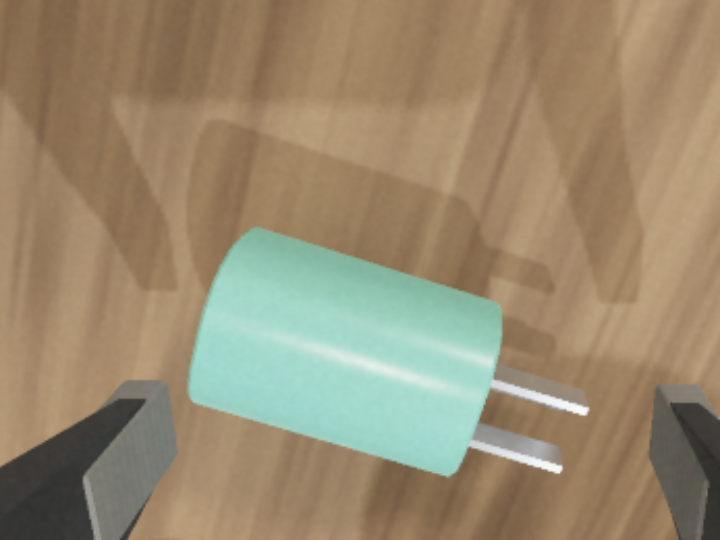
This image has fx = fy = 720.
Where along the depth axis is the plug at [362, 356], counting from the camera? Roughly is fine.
~12 cm.
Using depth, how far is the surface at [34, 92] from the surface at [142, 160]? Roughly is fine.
~2 cm.
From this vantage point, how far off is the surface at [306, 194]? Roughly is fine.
~14 cm.
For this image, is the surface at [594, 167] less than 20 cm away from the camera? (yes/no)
Yes.
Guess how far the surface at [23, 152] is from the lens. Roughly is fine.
~15 cm.
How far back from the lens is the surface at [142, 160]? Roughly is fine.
~14 cm.
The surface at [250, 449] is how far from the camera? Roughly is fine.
~16 cm.
